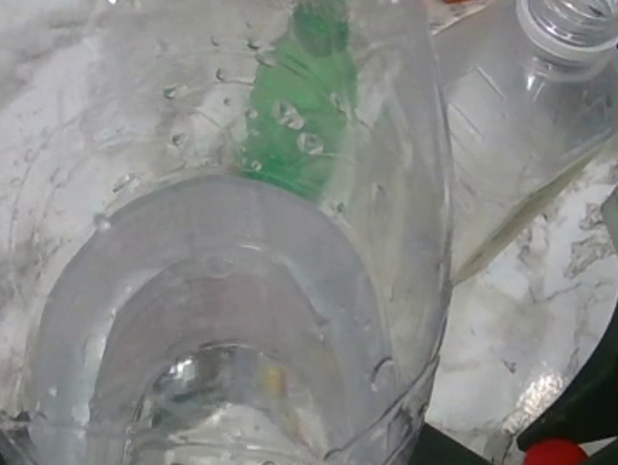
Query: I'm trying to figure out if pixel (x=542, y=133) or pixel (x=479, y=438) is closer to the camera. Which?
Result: pixel (x=542, y=133)
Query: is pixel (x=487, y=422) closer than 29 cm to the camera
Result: no
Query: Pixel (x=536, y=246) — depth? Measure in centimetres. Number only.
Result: 47.1
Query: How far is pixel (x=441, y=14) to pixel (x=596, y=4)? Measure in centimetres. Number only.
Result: 31.0
